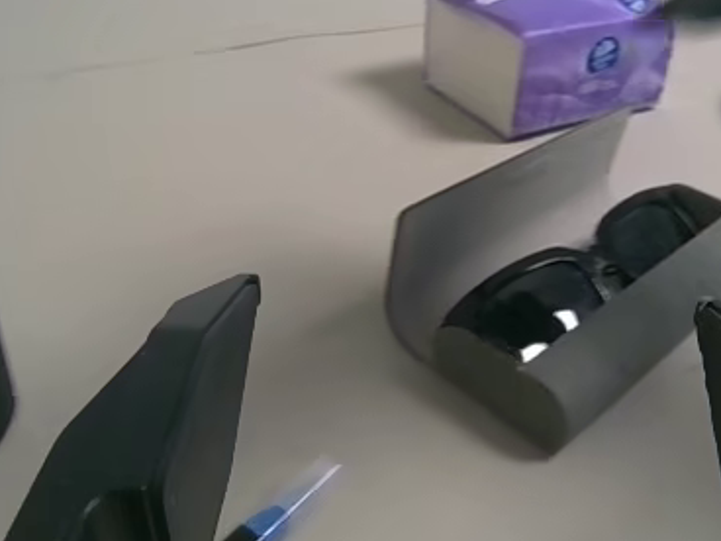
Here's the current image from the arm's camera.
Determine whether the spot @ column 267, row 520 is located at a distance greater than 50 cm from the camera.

No.

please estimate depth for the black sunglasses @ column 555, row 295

28.2 cm.

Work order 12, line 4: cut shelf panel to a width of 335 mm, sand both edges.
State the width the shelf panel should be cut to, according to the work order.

335 mm

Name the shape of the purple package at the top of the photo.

A rectangular box

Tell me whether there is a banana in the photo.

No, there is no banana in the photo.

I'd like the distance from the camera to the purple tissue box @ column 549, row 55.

41.1 cm.

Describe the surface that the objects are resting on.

The objects are resting on a plain, light beige surface.

